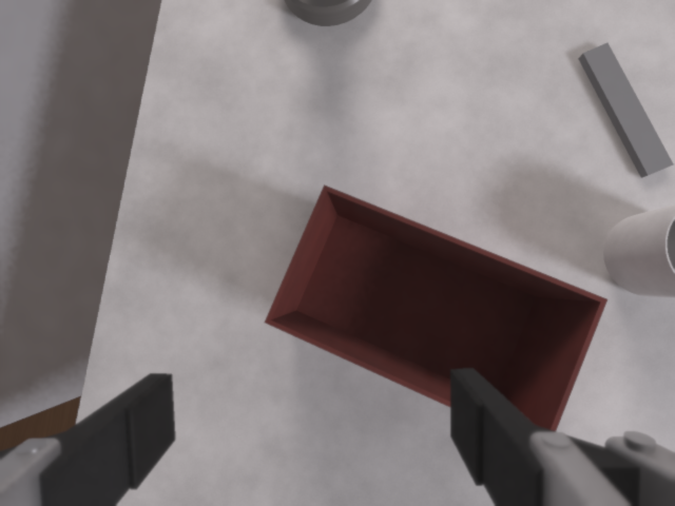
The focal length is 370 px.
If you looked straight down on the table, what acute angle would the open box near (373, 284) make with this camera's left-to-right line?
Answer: roughly 23°
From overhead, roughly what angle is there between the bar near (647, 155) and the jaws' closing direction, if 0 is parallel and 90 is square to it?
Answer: roughly 68°
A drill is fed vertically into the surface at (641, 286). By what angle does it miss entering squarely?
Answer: roughly 89°
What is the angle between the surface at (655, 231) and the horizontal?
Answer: roughly 90°
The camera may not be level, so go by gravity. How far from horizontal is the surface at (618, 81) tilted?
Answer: roughly 0°
